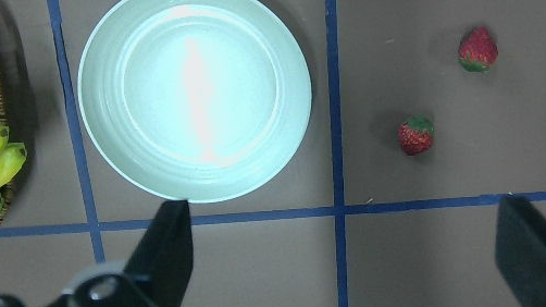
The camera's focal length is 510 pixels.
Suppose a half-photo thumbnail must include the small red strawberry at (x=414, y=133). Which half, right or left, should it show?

right

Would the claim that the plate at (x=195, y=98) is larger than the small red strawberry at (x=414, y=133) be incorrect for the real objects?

no

